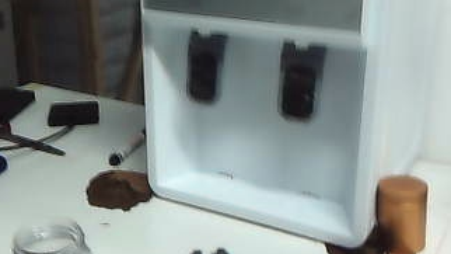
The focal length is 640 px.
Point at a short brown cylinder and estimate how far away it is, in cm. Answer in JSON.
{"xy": [402, 195], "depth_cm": 60.5}
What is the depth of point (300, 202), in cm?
67.8
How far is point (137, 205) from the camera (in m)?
0.717
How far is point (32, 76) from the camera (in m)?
2.539
